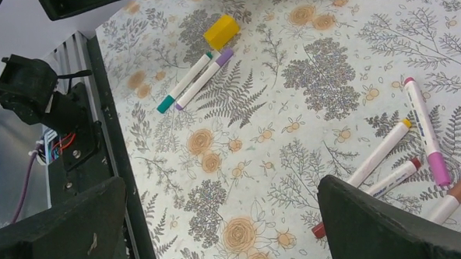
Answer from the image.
The correct sideways move for the gripper to line up with the teal marker near x=205, y=59 is to the left.
The teal marker near x=205, y=59 is offset from the yellow block near x=223, y=30, in the camera's directions, by 2.9cm to the left, 4.3cm down and 0.8cm forward.
